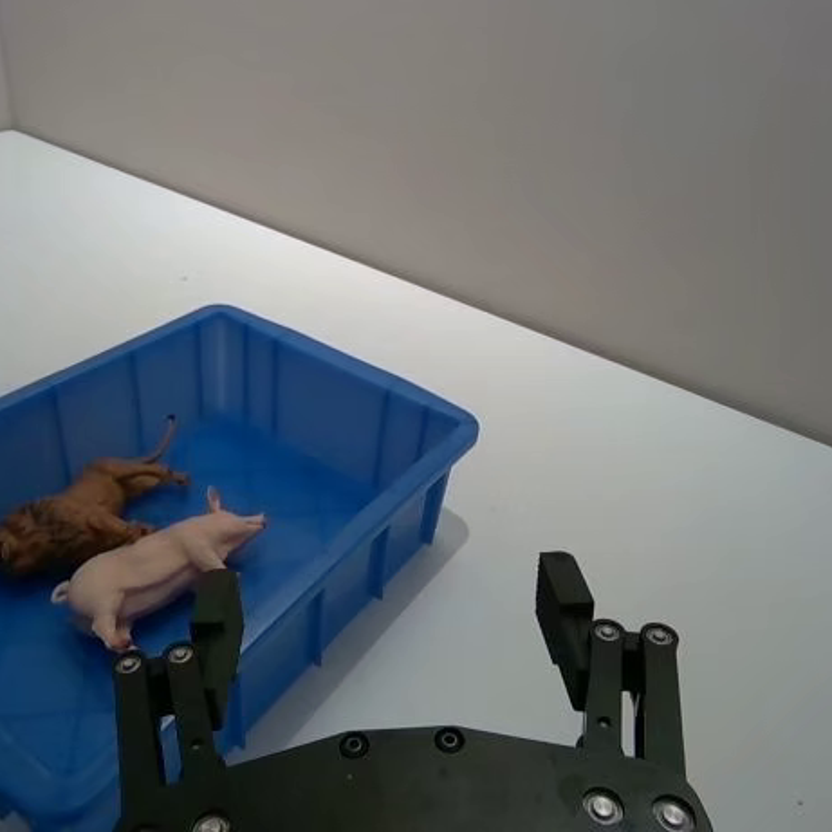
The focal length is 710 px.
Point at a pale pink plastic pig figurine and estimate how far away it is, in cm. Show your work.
Location: (125, 583)
Opposite edges: (81, 628), (220, 505)
Size in the image = √((220 − 81)² + (628 − 505)²) = 186 px
Physical size ≈ 8.2 cm
Distance from the camera = focal length × physical size / size in the image = 710 × 8.2 / 186 = 31.3 cm
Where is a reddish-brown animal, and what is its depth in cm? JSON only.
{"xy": [56, 533], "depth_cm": 31.3}
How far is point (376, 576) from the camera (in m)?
0.33
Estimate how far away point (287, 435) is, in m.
0.42
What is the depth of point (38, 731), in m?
0.27
